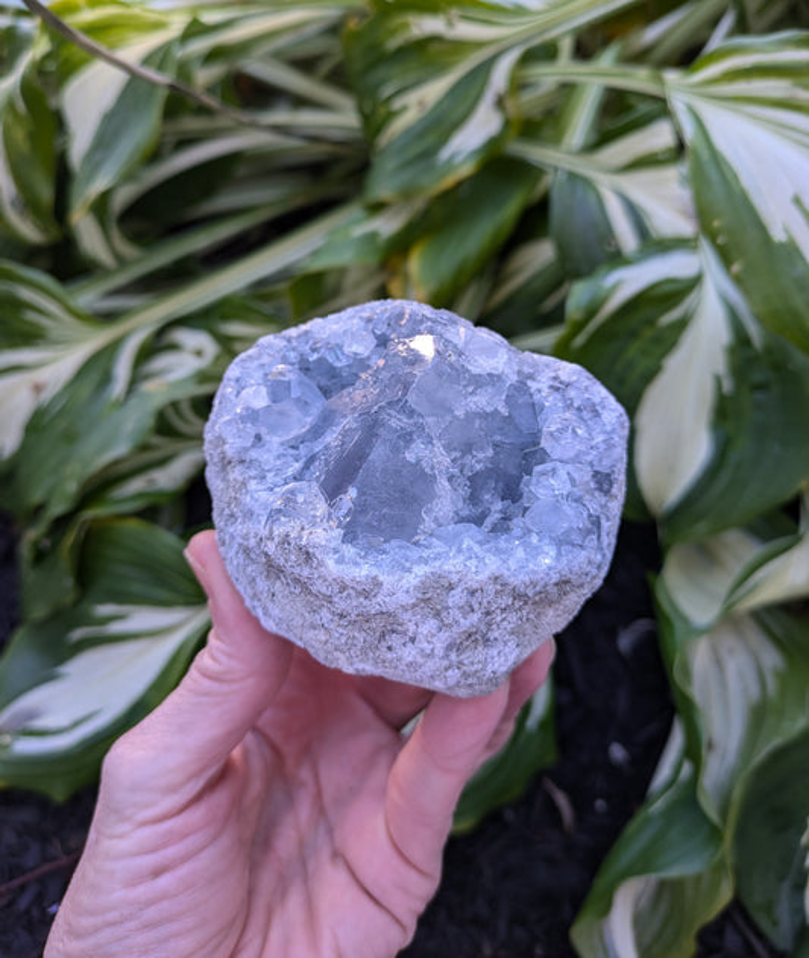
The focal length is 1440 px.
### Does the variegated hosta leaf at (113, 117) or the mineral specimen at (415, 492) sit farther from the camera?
the variegated hosta leaf

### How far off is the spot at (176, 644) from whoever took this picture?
About 54.1 cm from the camera.

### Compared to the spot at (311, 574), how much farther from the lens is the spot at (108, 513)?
by 18.2 cm

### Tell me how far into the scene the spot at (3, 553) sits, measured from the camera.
The depth is 60.4 cm.

